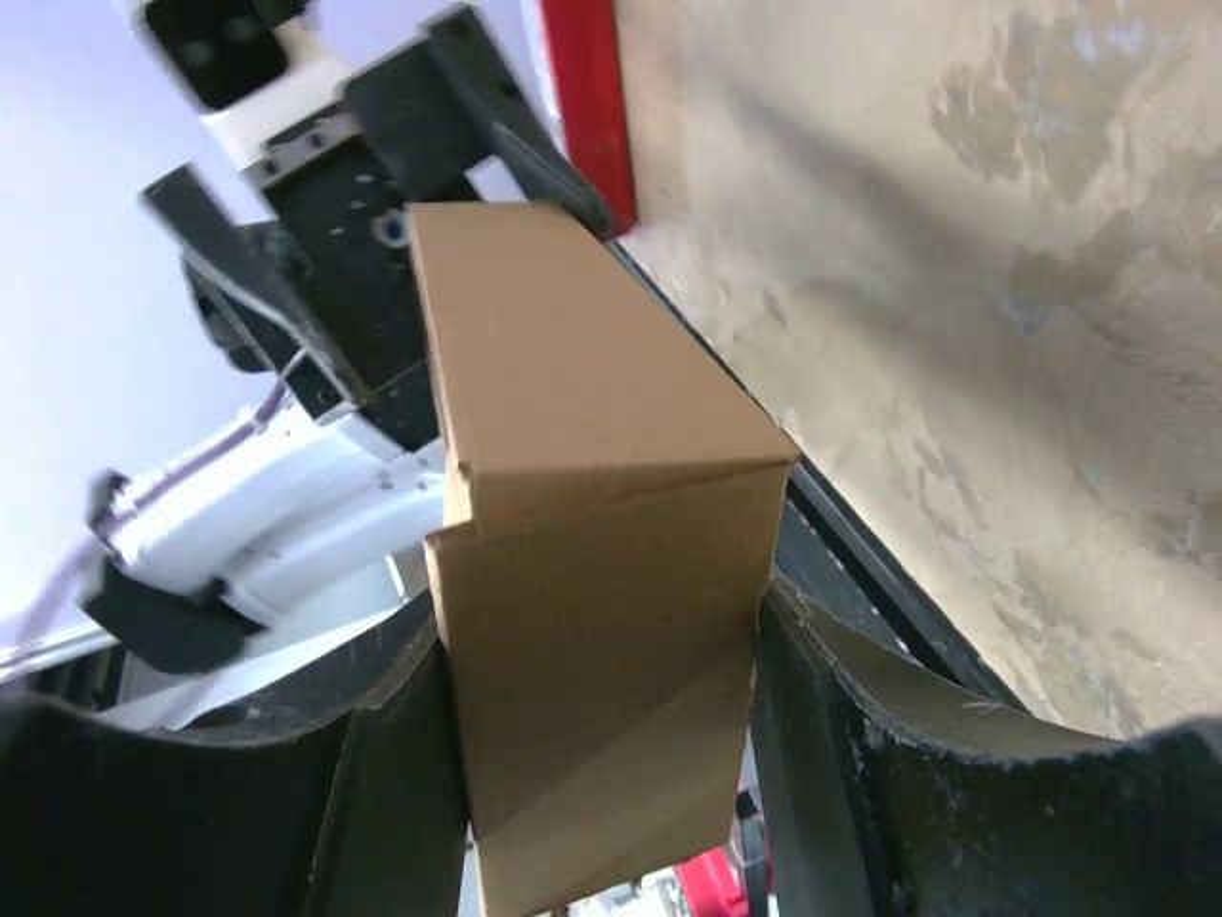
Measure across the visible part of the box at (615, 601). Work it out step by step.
Physical size: about 14.3 cm
Endpoints: (598, 243), (629, 879)
Size in the image = sqrt((629 - 598)^2 + (879 - 243)^2) = 637 px
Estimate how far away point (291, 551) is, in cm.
50.2
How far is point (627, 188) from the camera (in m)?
0.498
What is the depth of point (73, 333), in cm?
66.6
